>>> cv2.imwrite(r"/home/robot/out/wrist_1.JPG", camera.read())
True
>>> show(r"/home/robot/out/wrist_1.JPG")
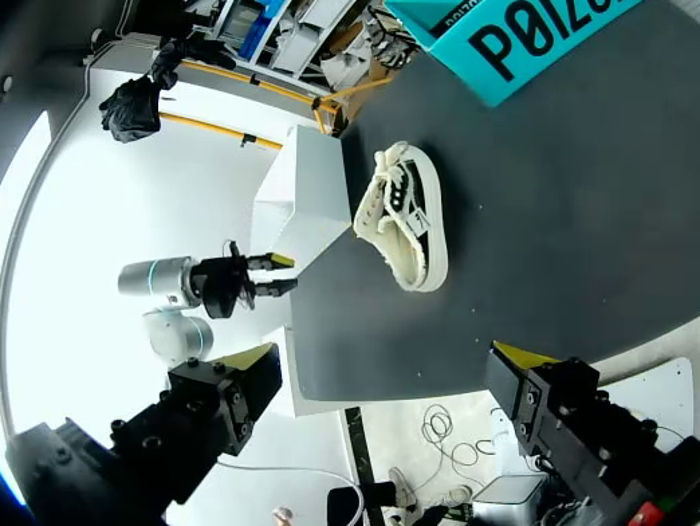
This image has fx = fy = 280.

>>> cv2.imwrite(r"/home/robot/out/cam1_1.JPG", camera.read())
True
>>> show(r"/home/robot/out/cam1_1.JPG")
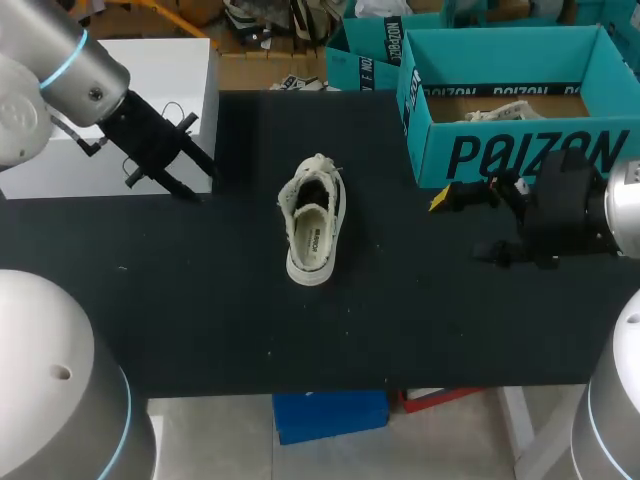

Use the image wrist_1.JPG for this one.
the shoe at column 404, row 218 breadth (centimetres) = 14
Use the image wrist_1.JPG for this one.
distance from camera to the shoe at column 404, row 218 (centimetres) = 39
